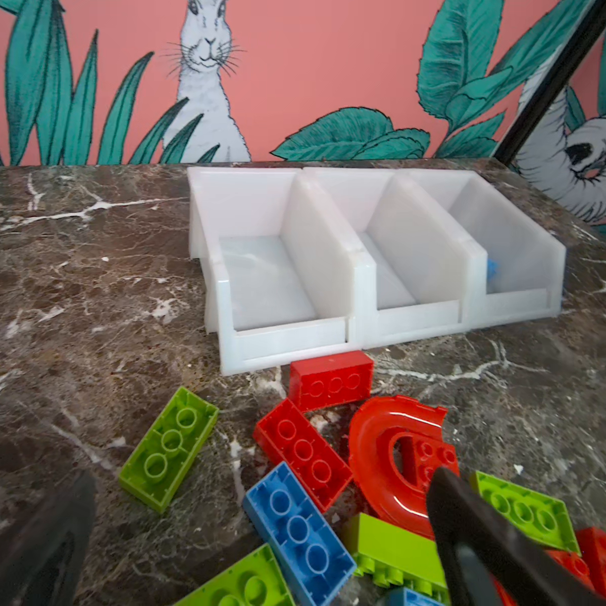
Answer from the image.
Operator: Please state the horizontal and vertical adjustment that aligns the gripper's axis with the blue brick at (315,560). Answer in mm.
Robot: right: 35 and down: 126
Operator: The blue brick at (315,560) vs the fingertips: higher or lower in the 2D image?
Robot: lower
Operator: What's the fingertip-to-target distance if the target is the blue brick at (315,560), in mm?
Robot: 139
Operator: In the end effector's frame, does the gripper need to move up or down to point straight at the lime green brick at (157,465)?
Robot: down
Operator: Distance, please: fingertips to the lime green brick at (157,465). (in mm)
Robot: 143
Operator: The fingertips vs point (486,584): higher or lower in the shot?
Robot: higher
